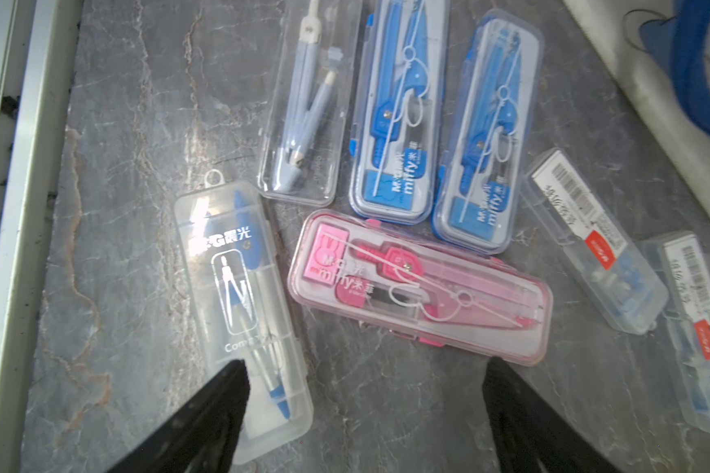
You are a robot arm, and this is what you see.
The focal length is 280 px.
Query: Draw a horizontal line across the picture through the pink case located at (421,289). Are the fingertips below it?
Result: Yes.
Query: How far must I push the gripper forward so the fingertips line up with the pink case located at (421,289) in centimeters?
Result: 6.4 centimeters ahead.
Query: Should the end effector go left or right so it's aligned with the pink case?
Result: The answer is right.
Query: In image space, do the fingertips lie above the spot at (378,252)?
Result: No.
